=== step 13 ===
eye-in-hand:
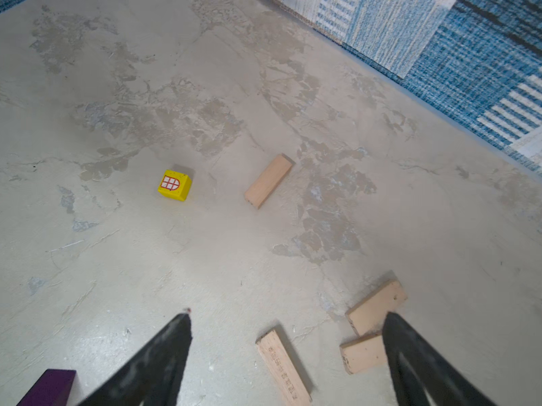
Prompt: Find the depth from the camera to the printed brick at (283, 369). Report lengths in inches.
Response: Maybe 9.6 inches.

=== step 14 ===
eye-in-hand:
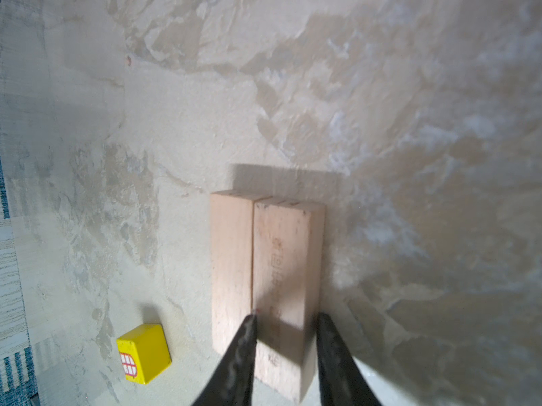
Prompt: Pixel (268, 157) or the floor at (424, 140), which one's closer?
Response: The floor at (424, 140) is closer to the camera.

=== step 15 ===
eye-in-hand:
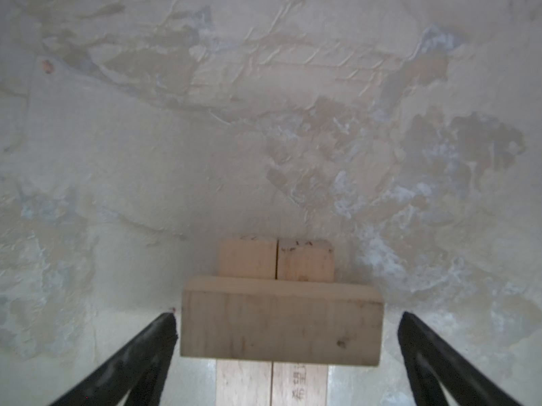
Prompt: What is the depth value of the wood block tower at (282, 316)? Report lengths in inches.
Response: The wood block tower at (282, 316) sits about 3.4 inches away.

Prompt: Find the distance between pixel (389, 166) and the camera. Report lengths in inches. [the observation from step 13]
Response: 13.2 inches or so.

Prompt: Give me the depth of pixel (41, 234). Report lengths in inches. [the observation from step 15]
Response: The camera is 4.7 inches from pixel (41, 234).

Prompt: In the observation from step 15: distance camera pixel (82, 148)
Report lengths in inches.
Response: Approximately 4.6 inches.

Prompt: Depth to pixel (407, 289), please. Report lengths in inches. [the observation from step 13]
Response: 11.2 inches from the camera.

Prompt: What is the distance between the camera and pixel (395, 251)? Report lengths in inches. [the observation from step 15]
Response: It's roughly 4.3 inches from the lens.

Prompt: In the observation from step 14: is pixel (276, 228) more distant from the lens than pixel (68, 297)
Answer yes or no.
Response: No

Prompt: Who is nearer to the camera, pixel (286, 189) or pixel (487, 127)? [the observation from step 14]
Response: Pixel (487, 127) is nearer.

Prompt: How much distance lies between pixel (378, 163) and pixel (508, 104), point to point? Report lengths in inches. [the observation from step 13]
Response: Around 8.9 inches.

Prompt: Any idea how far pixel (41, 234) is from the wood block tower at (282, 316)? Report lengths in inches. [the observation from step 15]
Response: I get 4.8 inches.

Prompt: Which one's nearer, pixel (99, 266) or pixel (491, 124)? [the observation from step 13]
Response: Pixel (99, 266) is closer.

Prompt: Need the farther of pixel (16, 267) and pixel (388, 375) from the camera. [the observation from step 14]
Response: Farther: pixel (16, 267)

